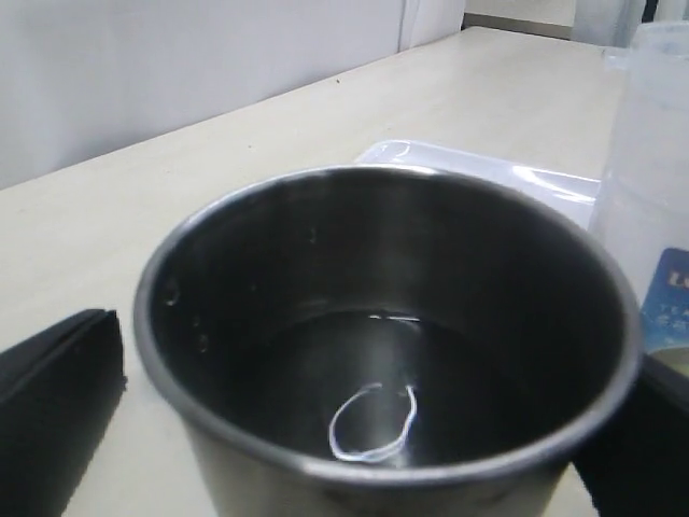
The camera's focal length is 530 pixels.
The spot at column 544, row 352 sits 11.8 cm from the camera.
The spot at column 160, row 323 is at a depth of 10.0 cm.
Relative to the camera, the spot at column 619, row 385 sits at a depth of 8.0 cm.
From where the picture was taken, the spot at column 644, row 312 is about 16.8 cm away.
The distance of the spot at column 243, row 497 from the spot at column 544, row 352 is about 7.2 cm.
